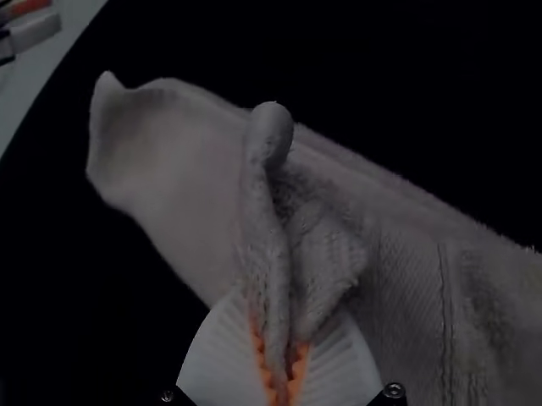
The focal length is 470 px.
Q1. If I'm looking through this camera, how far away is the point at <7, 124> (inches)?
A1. 20.4in

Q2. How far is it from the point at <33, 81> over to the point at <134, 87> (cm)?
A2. 27.0cm

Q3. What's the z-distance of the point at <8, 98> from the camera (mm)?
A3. 560mm

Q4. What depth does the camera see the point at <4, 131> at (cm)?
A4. 51.5cm

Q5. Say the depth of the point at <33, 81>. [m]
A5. 0.521m

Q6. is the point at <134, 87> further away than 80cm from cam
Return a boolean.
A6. false

